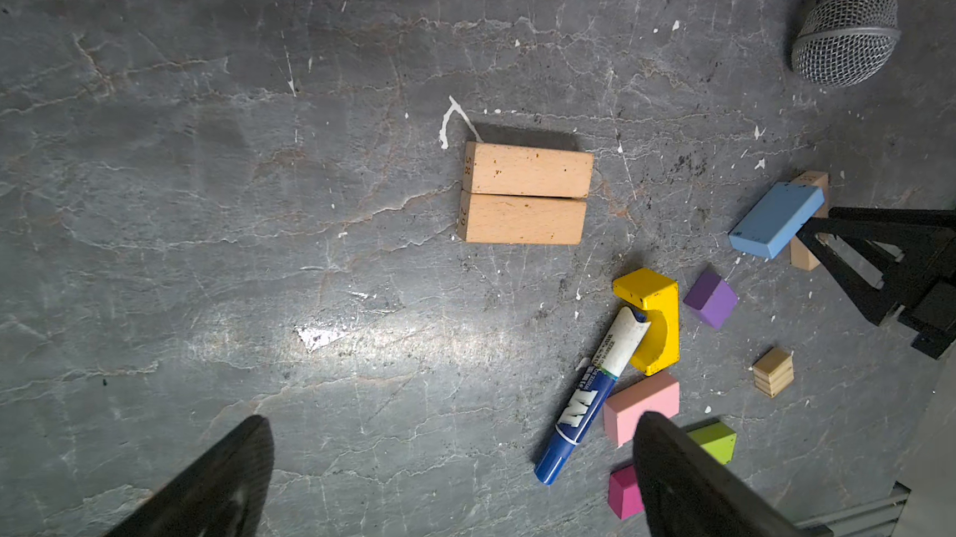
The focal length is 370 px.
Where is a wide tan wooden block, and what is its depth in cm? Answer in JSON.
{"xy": [497, 218], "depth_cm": 20.2}
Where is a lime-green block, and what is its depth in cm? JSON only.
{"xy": [716, 435], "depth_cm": 32.5}
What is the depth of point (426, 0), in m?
0.180
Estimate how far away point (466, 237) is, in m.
0.199
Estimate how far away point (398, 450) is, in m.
0.230
